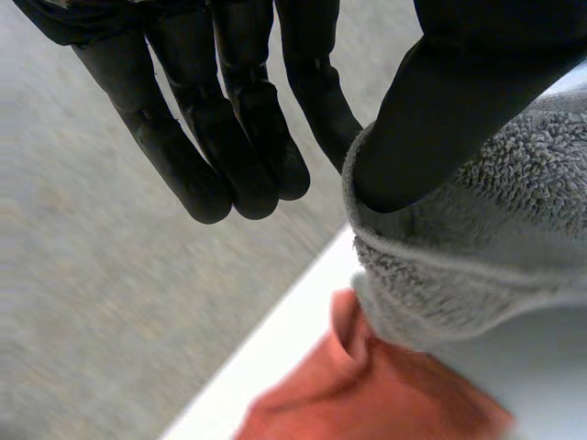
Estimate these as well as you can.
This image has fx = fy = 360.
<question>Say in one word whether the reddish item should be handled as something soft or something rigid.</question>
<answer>soft</answer>
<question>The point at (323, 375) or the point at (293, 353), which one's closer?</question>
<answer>The point at (323, 375)</answer>
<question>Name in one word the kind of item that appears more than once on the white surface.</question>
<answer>cloth</answer>
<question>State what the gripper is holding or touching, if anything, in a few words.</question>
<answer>a grey cloth</answer>
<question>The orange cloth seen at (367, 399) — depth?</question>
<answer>About 330 millimetres</answer>
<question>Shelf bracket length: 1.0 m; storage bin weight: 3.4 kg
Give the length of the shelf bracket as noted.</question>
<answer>1.0 m</answer>
